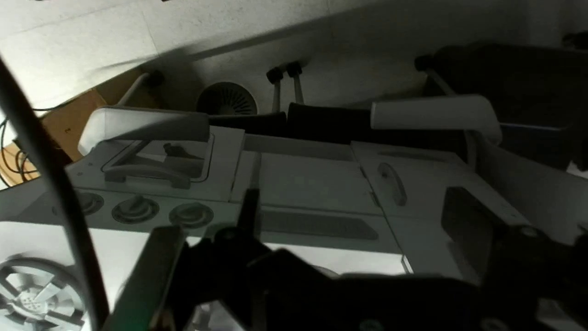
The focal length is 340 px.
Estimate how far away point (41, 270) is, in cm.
42.4
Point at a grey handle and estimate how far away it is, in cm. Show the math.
Position in the image: (115, 175)
Edges: (104, 170), (190, 179)
Size in the image = sqrt((190 - 104)**2 + (179 - 170)**2) = 86 px
True size ~ 12.6 cm
Distance = focal length * true size / size in the image = 340 * 12.6 / 86 = 49.8 cm
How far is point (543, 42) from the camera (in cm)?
119.4
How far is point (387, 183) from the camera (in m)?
0.628
